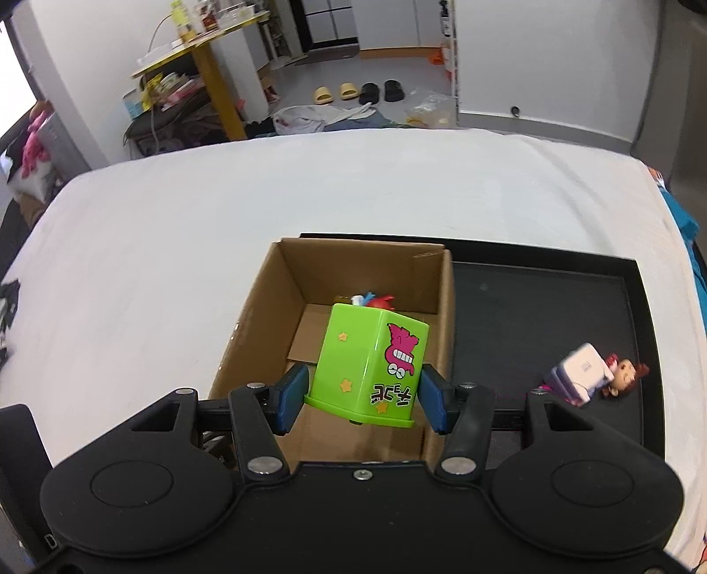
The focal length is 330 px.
From this vantage point, how far off is the spot at pixel (512, 228)?
1. 37.9 centimetres
2. 180.3 centimetres
3. 82.6 centimetres
Answer: 1
the camera and the spot at pixel (204, 272) less than 19 centimetres apart?
1. Yes
2. No
Answer: 2
Find the depth of the spot at pixel (592, 326).
1. 28.3 centimetres
2. 17.3 centimetres
3. 10.6 centimetres
4. 6.5 centimetres
Answer: 1
The spot at pixel (498, 277) closer than 50 centimetres to the lens?
1. No
2. Yes
Answer: 2
Say how far the spot at pixel (298, 301) is from the spot at pixel (592, 326).
1. 61.6 centimetres
2. 30.5 centimetres
Answer: 2
